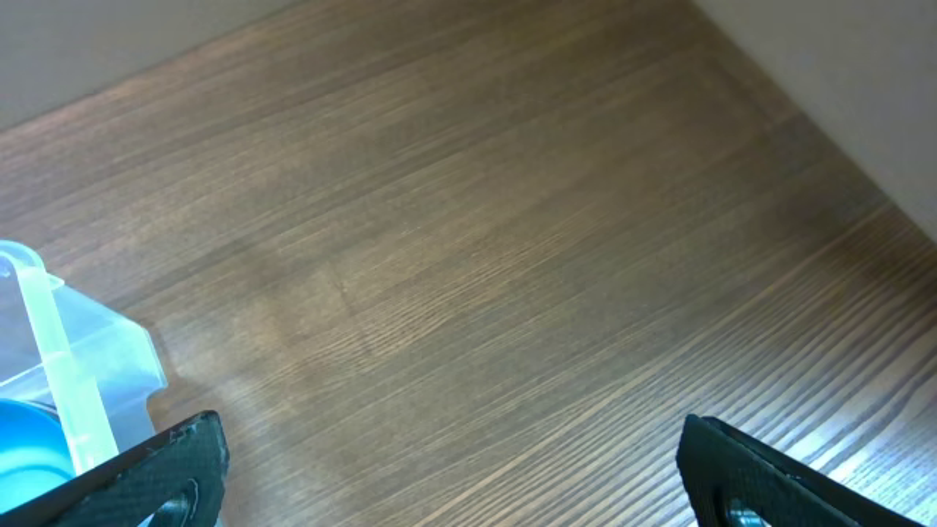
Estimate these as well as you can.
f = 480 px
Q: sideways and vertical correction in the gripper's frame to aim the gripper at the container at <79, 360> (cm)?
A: 22.3 cm to the left; 9.4 cm down
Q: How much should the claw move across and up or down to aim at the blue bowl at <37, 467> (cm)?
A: 29.1 cm to the left; 18.9 cm down
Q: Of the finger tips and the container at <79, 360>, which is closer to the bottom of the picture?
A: the finger tips
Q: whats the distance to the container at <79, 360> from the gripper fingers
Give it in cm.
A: about 28.4 cm
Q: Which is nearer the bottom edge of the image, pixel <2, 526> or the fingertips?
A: pixel <2, 526>
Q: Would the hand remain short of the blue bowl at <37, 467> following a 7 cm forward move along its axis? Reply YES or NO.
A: YES
